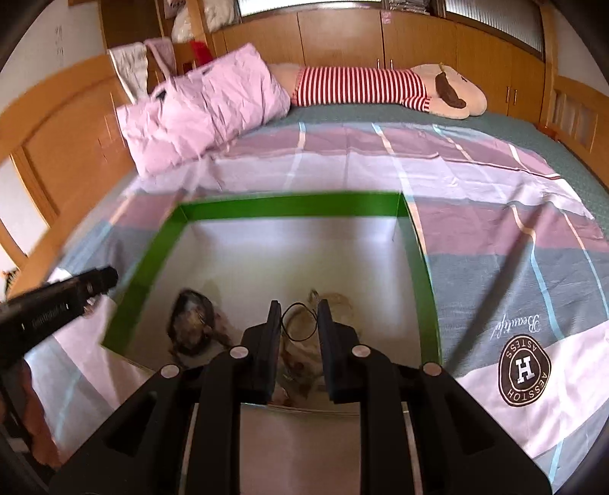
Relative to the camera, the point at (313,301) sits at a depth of twenty-two centimetres.
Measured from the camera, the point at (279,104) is sixty-six centimetres away.
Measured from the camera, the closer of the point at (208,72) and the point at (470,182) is the point at (470,182).
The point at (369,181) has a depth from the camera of thirty-eight centimetres.
